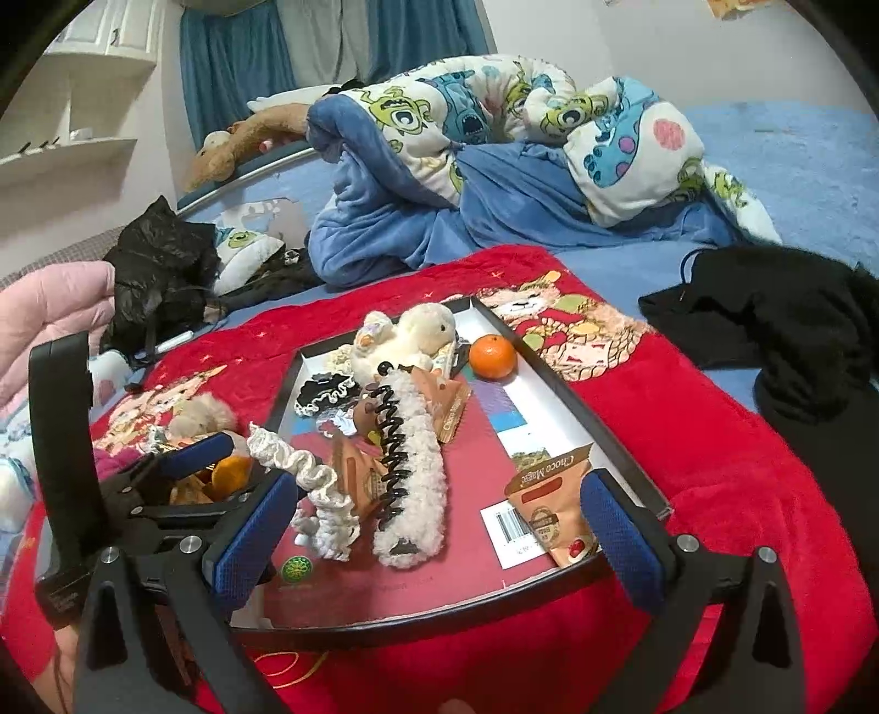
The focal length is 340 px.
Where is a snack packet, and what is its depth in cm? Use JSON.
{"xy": [544, 492], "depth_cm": 13.6}
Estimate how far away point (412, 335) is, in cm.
28.6
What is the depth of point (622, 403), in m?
0.215
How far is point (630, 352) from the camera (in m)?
0.255
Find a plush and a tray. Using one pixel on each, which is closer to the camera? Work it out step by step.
Plush: pixel (426, 328), depth ≈ 28.8 cm
Tray: pixel (355, 603), depth ≈ 13.4 cm
Comparison: 13.4 < 28.8
Closer to the camera: tray
